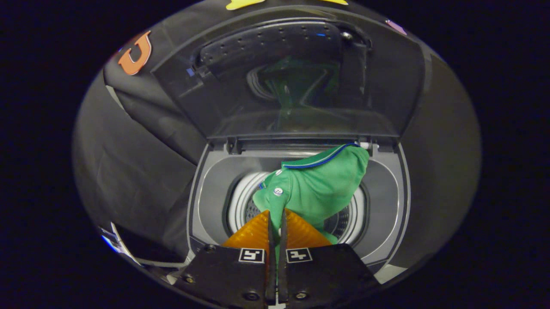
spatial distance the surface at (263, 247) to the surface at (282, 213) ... 57 millimeters
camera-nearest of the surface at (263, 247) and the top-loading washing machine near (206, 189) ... the surface at (263, 247)
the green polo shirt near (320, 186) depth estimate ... 144 millimeters
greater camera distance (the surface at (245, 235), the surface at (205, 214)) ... the surface at (205, 214)
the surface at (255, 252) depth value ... 60 millimeters
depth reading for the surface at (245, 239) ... 81 millimeters
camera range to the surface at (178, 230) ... 693 millimeters
